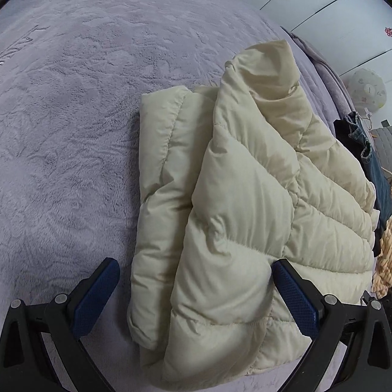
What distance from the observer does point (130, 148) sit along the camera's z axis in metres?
0.123

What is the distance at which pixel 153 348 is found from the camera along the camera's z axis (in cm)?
7.6

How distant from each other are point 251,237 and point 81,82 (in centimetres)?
17.3

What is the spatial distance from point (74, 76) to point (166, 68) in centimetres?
9.3

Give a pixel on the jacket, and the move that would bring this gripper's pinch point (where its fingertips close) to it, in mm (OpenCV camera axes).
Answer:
[248,211], offset (26, -34, -39)

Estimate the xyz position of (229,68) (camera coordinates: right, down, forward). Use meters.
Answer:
(0.022, -0.085, 0.101)

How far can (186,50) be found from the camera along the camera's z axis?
0.603ft

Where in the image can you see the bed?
[43, 151]

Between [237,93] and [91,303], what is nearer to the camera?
[91,303]

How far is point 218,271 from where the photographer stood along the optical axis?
0.079m

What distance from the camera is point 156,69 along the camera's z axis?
15.1 cm

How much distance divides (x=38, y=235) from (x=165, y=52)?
0.708ft

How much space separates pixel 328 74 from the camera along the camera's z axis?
0.688 metres

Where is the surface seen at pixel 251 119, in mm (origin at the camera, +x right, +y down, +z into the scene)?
(33, -46, 100)

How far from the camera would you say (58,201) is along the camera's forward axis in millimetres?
92

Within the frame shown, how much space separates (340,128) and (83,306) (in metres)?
0.623

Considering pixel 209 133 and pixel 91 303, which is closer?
pixel 91 303

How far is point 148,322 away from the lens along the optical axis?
79 mm
